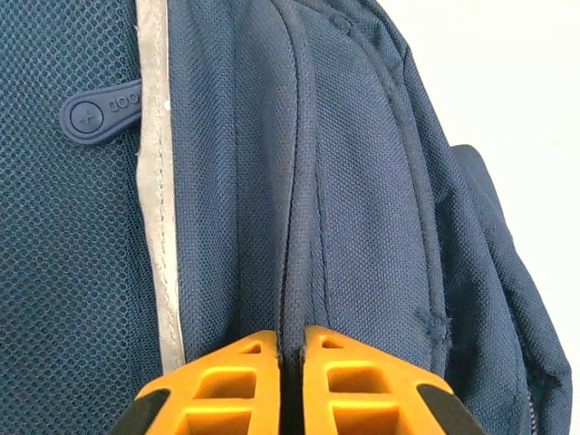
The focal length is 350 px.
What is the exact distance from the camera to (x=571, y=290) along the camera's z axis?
190 mm

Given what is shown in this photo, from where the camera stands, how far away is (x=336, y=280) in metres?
0.10

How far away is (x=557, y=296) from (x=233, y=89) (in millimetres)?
200

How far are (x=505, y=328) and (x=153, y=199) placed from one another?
0.13 metres

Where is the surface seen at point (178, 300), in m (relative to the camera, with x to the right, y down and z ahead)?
(-0.028, 0.022, 0.091)

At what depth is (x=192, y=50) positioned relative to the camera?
104mm

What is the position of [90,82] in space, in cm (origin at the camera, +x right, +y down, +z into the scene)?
(-6.1, -4.2, 10.9)

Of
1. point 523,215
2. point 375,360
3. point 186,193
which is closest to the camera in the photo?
point 375,360

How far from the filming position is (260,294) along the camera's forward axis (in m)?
0.10

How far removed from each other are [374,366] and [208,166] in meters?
0.07

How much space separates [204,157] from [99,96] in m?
0.04

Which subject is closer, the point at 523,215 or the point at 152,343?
the point at 152,343

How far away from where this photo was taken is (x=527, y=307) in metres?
0.14

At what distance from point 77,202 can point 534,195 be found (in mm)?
225

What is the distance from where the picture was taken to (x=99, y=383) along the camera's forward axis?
0.10 metres

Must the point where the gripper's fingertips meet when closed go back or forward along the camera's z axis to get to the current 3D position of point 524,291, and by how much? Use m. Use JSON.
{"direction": "forward", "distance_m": 0.048}

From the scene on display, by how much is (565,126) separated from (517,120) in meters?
0.03

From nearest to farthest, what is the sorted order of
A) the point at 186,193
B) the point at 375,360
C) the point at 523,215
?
the point at 375,360
the point at 186,193
the point at 523,215

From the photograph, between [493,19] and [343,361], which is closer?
[343,361]

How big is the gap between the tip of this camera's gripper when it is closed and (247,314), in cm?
1.5

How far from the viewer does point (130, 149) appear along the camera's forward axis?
4.28 inches

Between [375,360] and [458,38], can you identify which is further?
[458,38]

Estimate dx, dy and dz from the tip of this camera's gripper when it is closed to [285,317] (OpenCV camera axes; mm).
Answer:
(-1, -11, -12)

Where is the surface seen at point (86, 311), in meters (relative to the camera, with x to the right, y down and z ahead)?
(-0.060, 0.029, 0.104)

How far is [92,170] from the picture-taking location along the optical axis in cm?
10.8

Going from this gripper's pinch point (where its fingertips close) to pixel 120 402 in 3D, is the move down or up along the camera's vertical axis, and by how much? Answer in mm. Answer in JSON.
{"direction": "down", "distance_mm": 21}

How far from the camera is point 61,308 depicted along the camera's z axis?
0.10 m
